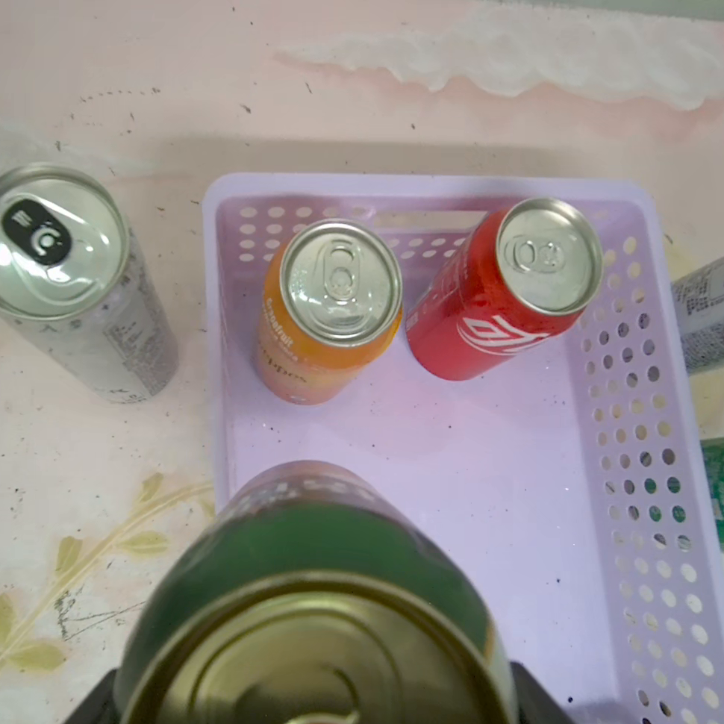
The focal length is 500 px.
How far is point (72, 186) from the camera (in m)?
0.177
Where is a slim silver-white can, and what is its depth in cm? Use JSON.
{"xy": [50, 245], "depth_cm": 17.3}
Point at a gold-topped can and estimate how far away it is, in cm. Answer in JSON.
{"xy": [314, 634], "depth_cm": 6.8}
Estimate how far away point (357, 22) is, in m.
0.379
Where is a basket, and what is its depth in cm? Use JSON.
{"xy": [543, 466], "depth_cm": 34.0}
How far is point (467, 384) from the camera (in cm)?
34.3
